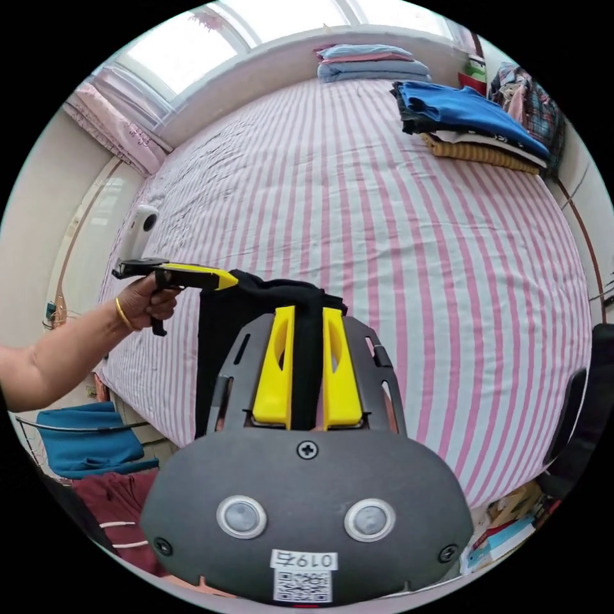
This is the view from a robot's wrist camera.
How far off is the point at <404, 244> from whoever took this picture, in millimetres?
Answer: The depth of the point at <404, 244> is 252 mm.
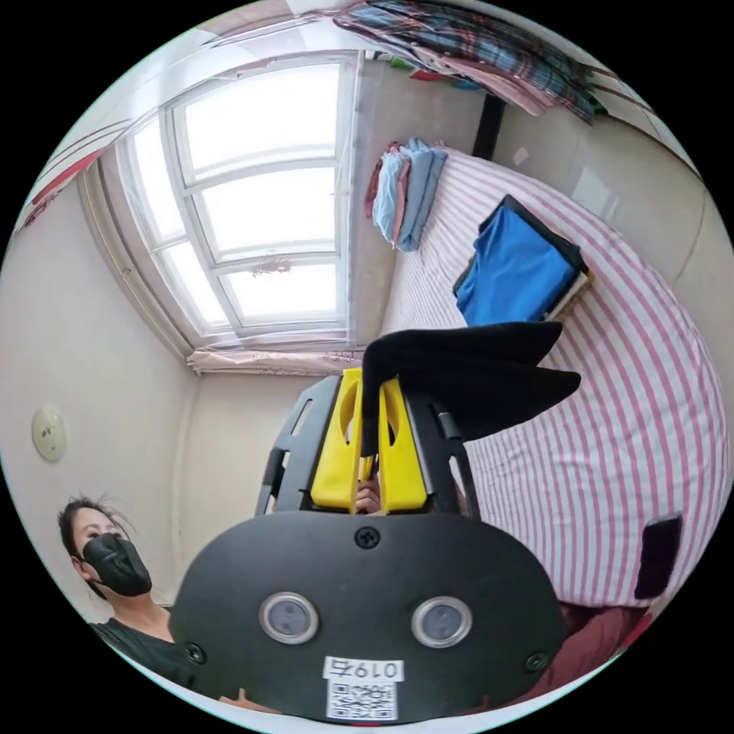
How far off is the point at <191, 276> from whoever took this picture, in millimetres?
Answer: The depth of the point at <191, 276> is 1904 mm.
